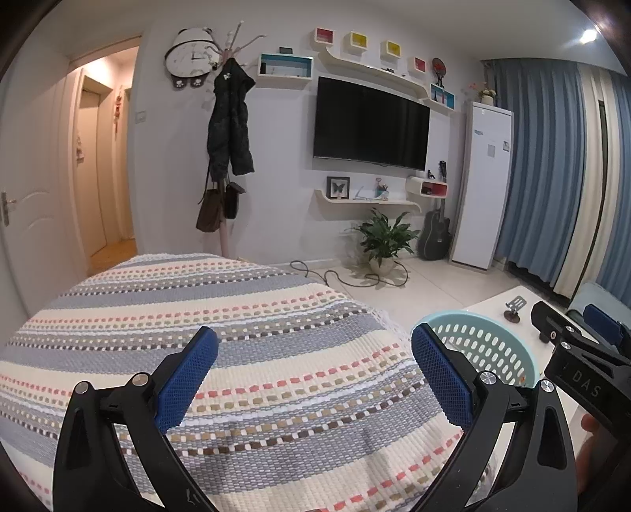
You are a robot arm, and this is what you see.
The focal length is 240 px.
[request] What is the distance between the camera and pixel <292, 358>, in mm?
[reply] Around 234mm
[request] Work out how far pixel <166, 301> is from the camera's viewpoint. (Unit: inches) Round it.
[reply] Around 11in
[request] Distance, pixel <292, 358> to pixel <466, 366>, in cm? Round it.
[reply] Around 19cm
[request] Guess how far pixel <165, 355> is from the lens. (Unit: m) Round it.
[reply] Around 0.21m
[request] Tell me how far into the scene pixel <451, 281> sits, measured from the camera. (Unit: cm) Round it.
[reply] Around 198cm
